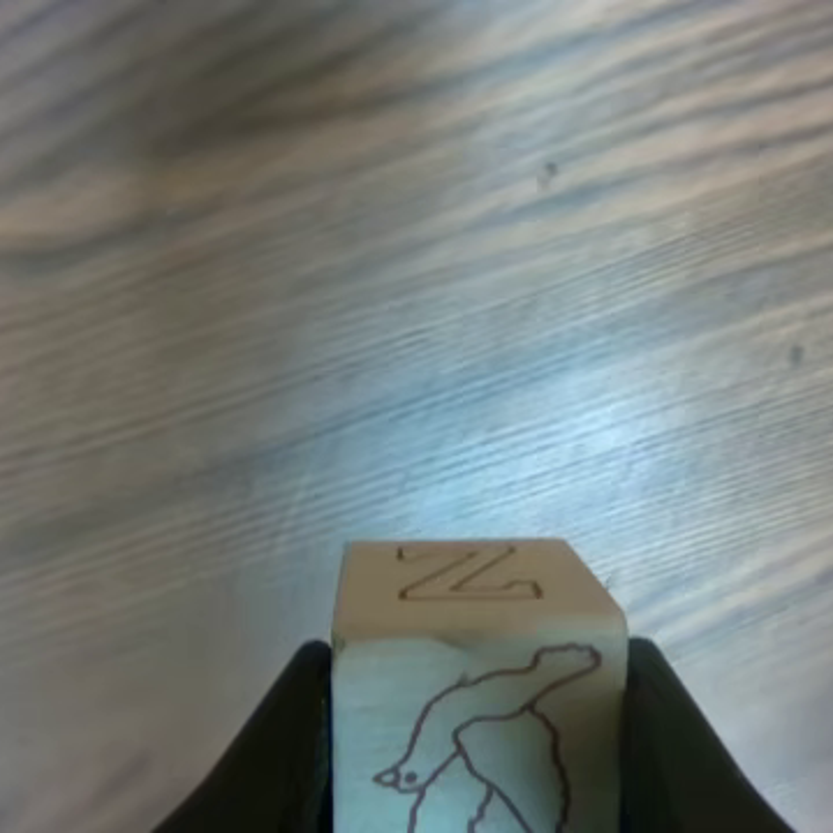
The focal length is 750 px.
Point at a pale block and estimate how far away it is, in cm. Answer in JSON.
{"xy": [480, 628], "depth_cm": 8.4}
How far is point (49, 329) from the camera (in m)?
0.171
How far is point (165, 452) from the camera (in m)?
0.190
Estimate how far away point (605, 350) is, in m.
0.190
